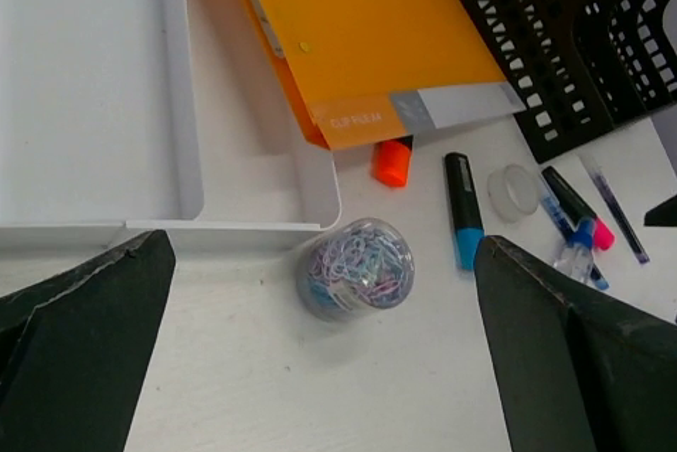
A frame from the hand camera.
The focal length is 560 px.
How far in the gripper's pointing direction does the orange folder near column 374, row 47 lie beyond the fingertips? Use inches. 10.7 inches
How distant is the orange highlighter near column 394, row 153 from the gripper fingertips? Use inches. 11.8 inches
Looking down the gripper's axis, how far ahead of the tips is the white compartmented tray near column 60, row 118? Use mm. 145 millimeters
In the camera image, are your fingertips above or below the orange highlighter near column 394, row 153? below
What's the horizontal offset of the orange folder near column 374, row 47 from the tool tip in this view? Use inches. right: 1.2 inches
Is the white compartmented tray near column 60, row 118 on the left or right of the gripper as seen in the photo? left
